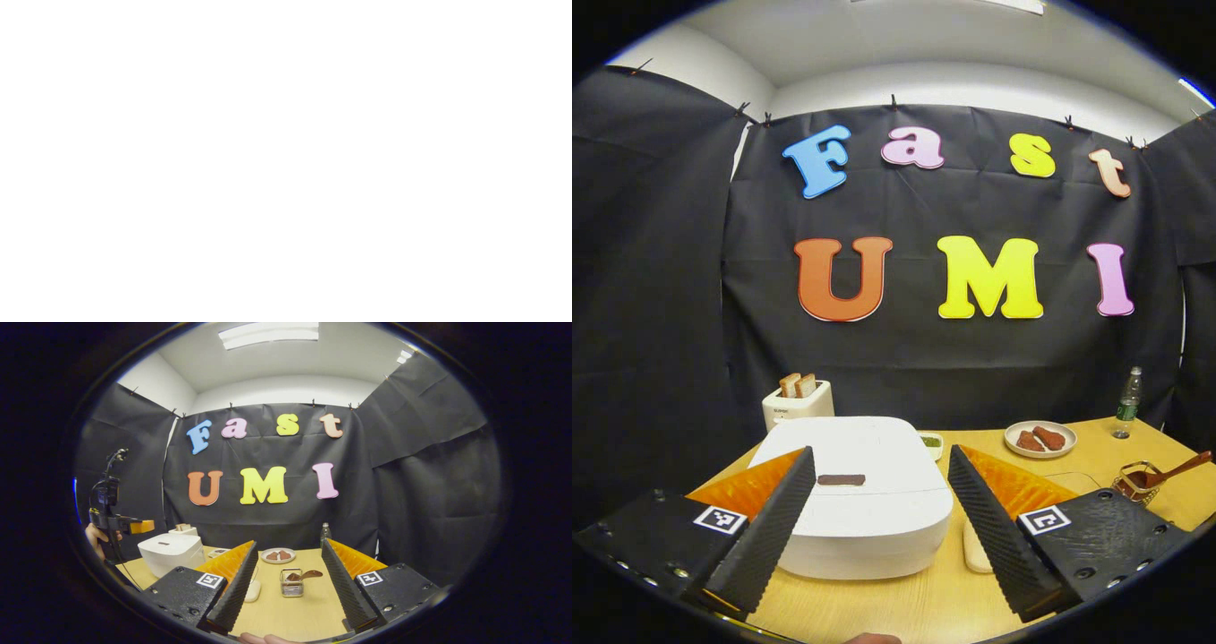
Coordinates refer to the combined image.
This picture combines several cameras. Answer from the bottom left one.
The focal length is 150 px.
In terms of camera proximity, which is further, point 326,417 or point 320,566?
point 326,417

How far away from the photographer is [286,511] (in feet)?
3.31

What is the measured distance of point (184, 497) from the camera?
2.947 feet

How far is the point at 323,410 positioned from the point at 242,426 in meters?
0.80

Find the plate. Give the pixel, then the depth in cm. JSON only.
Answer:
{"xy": [278, 555], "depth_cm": 75.3}

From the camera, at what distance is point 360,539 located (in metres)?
0.95

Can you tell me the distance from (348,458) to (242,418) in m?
1.01

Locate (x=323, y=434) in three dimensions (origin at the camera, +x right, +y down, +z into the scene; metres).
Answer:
(0.311, -0.492, 1.103)

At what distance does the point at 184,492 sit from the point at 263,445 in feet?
2.53

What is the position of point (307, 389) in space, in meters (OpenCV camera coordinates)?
(0.286, -1.476, 1.472)

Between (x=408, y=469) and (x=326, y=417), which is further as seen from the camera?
(x=326, y=417)

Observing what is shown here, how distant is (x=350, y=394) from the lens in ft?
4.72

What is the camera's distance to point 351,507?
100.4 centimetres

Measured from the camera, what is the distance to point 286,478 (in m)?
1.06

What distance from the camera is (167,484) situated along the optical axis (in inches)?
33.34

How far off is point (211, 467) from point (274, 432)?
0.61m

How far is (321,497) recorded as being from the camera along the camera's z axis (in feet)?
3.33

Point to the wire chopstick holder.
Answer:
(291, 583)

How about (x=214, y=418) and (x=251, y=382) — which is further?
(x=251, y=382)
